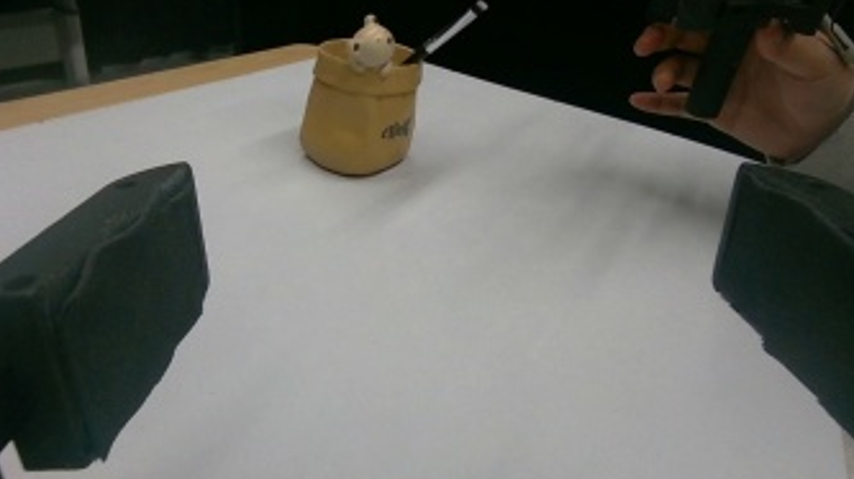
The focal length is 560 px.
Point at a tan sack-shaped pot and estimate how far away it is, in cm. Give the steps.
Location: (357, 124)
Edges: (309, 102), (413, 114)
Apparent size = √((413 - 309)² + (114 - 102)²) = 105 px
Real size ≈ 7.2 cm
Distance = focal length · real size / apparent size = 560 · 7.2 / 105 = 38.4 cm
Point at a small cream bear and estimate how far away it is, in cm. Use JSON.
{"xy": [373, 39], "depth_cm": 34.1}
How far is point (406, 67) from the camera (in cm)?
37.3
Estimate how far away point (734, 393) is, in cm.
25.7
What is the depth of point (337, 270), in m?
0.298
